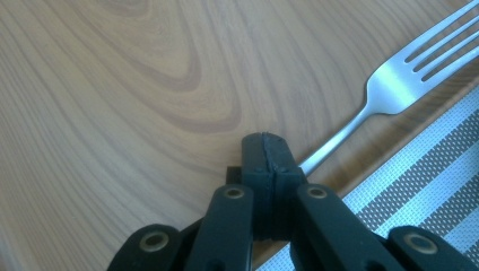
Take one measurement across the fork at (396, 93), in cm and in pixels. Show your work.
Physical span ≈ 2.3 cm
Endpoints: (378, 69), (407, 108)
Apparent span = √((407 − 378)² + (108 − 69)²) = 49 px
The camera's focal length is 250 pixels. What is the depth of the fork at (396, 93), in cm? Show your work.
Distance from the camera = focal length × physical span ÷ apparent span = 250 × 2.3 ÷ 49 = 11.7 cm
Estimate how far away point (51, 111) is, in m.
0.12
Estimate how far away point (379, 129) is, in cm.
11.5
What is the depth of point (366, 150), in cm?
11.4
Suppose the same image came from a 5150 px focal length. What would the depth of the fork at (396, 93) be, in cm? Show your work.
Distance from the camera = focal length × physical span ÷ apparent span = 5150 × 2.3 ÷ 49 = 241.7 cm
